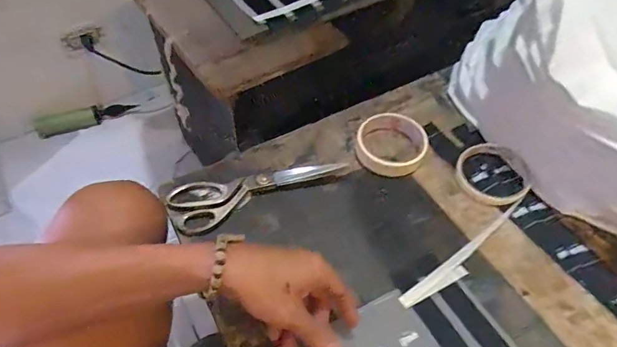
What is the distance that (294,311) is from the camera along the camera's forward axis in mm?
356

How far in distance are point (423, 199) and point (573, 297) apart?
18.2 centimetres

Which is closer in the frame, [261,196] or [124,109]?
[261,196]

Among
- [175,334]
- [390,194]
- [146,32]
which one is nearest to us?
[390,194]

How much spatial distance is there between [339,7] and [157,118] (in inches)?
28.23

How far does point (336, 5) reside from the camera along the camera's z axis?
0.535m

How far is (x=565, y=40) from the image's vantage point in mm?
482

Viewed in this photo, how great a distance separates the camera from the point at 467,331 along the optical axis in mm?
455

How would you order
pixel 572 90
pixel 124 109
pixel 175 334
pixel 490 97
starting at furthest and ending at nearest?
pixel 124 109
pixel 175 334
pixel 490 97
pixel 572 90

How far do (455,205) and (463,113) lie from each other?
0.503 feet

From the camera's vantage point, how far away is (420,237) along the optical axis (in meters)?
0.520

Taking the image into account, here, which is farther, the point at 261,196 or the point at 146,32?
the point at 146,32

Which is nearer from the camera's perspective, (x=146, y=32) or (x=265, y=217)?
(x=265, y=217)

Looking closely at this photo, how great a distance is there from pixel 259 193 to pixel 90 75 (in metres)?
0.801

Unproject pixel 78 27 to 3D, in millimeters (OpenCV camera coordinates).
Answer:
(-537, -342, 931)

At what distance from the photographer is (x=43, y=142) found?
1.102m

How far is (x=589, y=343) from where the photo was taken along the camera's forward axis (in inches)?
18.01

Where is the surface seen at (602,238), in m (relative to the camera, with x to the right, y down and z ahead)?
(0.328, 0.076, 0.526)

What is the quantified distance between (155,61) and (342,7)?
0.701 m

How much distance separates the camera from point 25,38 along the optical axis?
96.1cm

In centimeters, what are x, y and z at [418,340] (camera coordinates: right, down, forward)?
(10.8, 17.0, 44.0)

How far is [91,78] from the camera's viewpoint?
1075 millimetres

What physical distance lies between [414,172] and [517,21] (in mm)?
234
